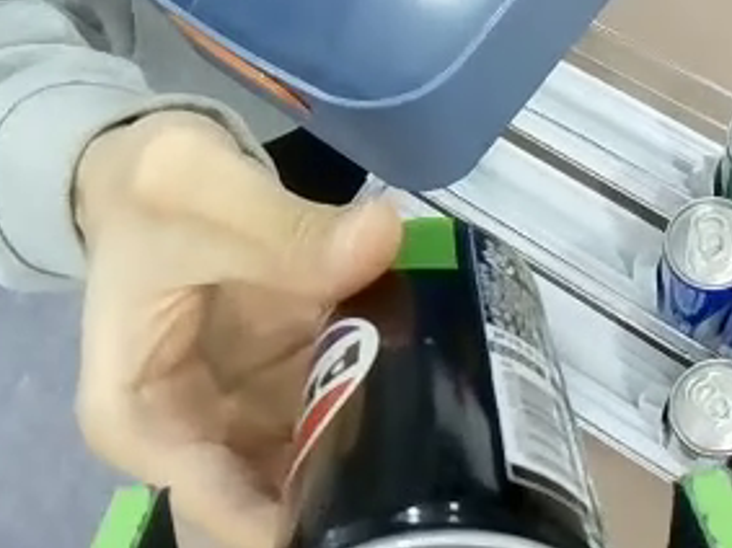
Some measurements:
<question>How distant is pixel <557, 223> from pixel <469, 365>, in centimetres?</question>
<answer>Somewhere around 50.7 centimetres.</answer>
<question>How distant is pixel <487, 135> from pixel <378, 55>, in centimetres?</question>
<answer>Somewhere around 8.2 centimetres.</answer>
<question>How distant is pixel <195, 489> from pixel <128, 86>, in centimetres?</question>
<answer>Somewhere around 15.4 centimetres.</answer>
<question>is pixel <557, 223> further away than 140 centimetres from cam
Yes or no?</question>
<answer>no</answer>
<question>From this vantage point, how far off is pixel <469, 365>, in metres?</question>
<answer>Somewhere near 0.144 metres.</answer>
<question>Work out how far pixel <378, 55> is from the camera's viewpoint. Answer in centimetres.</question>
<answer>Approximately 44.3 centimetres.</answer>
